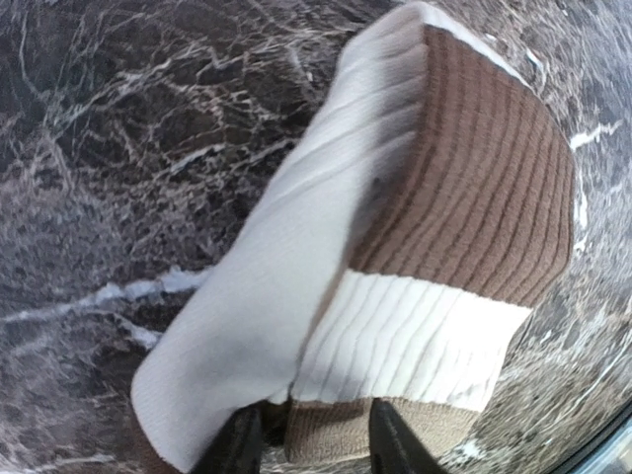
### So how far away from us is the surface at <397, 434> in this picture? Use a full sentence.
Seen from the camera, the surface at <397, 434> lies at a depth of 67 millimetres.

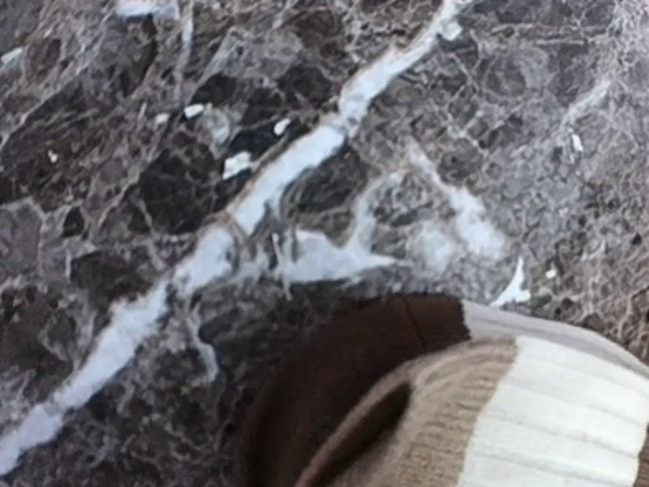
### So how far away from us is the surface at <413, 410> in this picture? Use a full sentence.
Seen from the camera, the surface at <413, 410> lies at a depth of 86 millimetres.

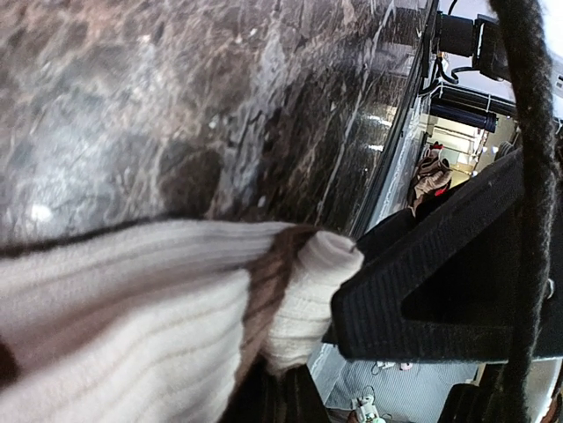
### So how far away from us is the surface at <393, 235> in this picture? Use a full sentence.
Seen from the camera, the surface at <393, 235> lies at a depth of 126 millimetres.

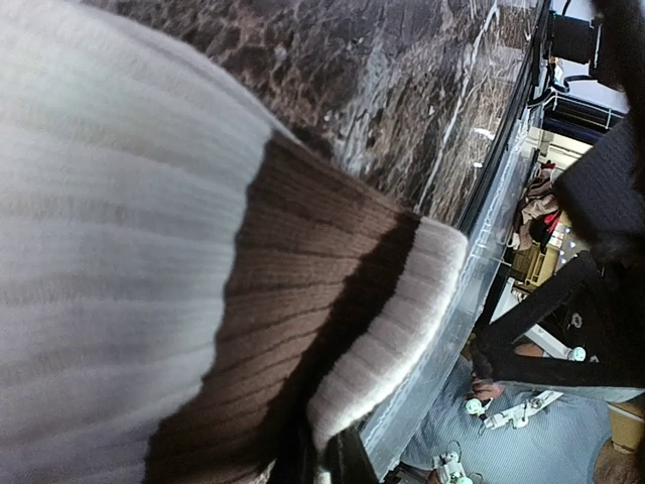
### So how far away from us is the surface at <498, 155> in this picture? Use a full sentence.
Seen from the camera, the surface at <498, 155> lies at a depth of 250 millimetres.

